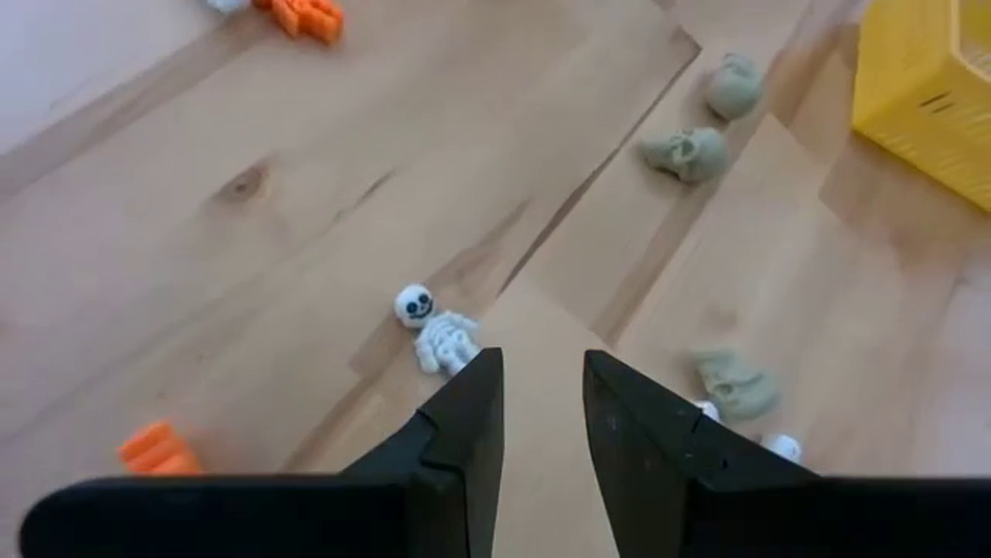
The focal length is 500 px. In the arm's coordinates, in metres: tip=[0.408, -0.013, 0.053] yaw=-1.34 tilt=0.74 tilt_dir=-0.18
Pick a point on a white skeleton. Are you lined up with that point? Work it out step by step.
White skeleton: at (437, 329)
Going straight down, the gripper lands at: (470, 396)
Offset right in the image ≈ -0.014 m
Offset up in the image ≈ 0.019 m
Image right, in the arm's axes = (cos(yaw), sin(yaw)) = (cos(-1.34), sin(-1.34)) = (0.229, -0.973)
Image up, in the arm's axes = (-sin(yaw), cos(yaw)) = (0.973, 0.229)
Move = offset right · image right + offset up · image up = -0.014 · (0.229, -0.973) + 0.019 · (0.973, 0.229) = (0.015, 0.018) m
Goal = tip + move = (0.408, -0.013) + (0.015, 0.018) = (0.423, 0.005) m
Length of the move = √(0.015² + 0.018²) = 0.023 m
Lined up (within 0.02 m)? 0.023 ≥ 0.02, so no
